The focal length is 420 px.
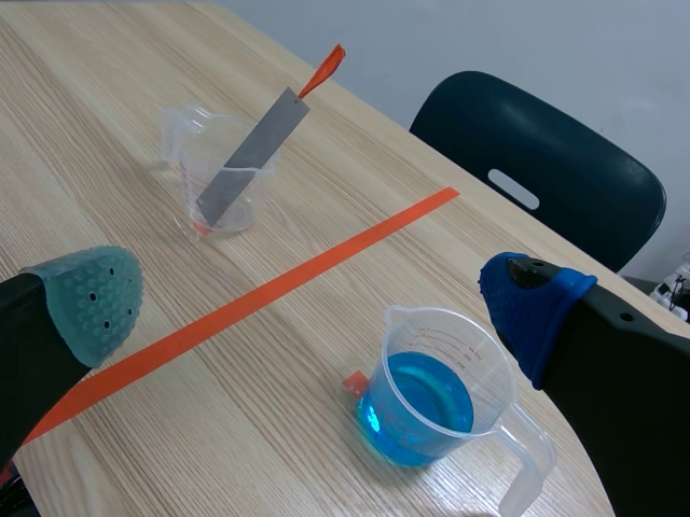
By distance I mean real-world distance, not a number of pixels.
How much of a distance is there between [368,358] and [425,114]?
0.580m

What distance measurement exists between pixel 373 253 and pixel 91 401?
285 mm

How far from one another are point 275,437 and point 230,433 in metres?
0.032

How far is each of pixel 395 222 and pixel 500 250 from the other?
5.44 inches

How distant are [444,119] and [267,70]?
0.329m

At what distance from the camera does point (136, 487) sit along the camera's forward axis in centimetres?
25.5

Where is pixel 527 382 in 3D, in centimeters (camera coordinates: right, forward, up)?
(16.4, 39.1, -11.8)

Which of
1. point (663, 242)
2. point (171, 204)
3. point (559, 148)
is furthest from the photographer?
point (663, 242)

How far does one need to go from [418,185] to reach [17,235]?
0.444 metres

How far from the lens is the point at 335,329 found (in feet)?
1.235

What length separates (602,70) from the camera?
117.3cm

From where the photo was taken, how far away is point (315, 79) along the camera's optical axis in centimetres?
38.0

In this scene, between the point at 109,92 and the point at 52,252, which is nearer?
the point at 52,252

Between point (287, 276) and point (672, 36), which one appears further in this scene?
point (672, 36)

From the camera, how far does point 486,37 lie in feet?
3.688

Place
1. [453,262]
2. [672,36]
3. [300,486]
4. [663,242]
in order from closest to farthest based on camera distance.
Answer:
1. [300,486]
2. [453,262]
3. [672,36]
4. [663,242]

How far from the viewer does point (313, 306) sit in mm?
387

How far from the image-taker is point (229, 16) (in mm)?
825

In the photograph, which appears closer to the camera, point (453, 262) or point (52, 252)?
point (52, 252)

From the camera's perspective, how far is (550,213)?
0.714m

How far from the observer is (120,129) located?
0.491m

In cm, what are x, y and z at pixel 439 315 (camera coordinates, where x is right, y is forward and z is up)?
(6.3, 30.3, -4.2)

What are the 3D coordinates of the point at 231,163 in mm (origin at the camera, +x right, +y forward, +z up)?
(-118, 410, 91)
